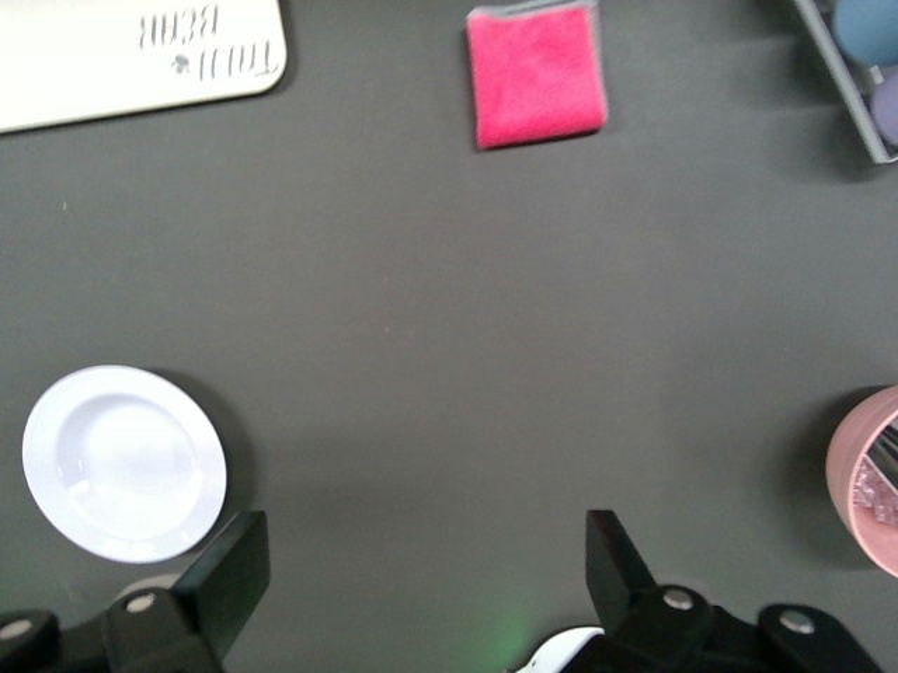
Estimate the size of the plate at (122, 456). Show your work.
Physical size ≈ 22.4 cm
Edge pixels: (24, 464), (225, 464)
Apparent size = 225 − 24 = 201 px
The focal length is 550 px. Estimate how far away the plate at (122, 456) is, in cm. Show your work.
Depth = focal length × physical size / apparent size = 550 × 22.4 / 201 = 61.3 cm
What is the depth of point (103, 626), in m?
0.103
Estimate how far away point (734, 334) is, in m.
0.547
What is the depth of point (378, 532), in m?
0.606
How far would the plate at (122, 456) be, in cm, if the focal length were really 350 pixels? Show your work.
Depth = focal length × physical size / apparent size = 350 × 22.4 / 201 = 39.0 cm
